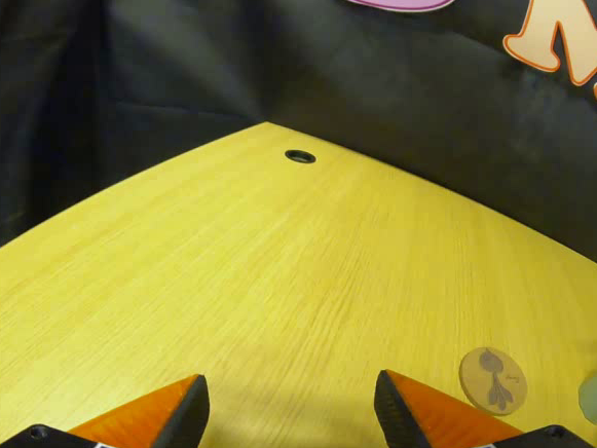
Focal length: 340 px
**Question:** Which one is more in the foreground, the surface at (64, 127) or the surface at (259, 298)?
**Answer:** The surface at (259, 298) is the nearer one.

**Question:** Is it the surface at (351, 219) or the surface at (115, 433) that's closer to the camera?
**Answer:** The surface at (115, 433) is closest.

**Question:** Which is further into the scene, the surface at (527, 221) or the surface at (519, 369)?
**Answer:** the surface at (527, 221)

